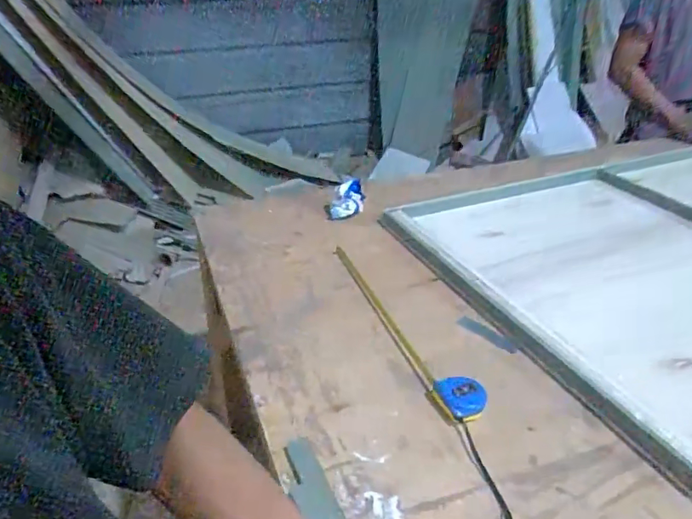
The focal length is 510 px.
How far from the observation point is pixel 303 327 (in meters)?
0.906

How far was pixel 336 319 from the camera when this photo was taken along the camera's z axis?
3.062 feet

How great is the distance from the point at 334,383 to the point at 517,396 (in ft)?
0.909

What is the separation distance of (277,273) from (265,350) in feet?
0.927

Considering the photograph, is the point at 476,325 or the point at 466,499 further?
the point at 476,325

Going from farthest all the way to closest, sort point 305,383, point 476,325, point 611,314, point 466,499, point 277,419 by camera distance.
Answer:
point 611,314 → point 476,325 → point 305,383 → point 277,419 → point 466,499

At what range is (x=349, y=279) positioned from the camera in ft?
3.431

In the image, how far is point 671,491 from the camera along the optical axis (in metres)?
0.626

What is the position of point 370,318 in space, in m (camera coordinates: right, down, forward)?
(0.045, 0.109, 0.936)

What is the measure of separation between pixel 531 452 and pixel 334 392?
0.288 m

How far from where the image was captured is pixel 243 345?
0.832 meters

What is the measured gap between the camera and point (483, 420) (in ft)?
2.424

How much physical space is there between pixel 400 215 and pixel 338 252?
18.8 centimetres

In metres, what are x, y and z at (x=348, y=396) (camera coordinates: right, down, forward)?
(0.003, 0.207, 0.766)

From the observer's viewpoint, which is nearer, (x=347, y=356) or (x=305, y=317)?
(x=347, y=356)

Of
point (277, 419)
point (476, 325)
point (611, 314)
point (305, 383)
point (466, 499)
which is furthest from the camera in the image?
point (611, 314)

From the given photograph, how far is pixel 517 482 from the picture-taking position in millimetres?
654

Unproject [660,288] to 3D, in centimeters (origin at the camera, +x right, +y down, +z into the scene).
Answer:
(62.3, 5.8, 102.7)

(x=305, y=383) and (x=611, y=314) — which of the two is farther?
(x=611, y=314)

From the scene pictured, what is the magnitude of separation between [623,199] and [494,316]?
687 millimetres

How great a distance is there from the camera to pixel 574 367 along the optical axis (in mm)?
800

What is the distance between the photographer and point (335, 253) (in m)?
1.115

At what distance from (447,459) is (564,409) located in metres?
0.203
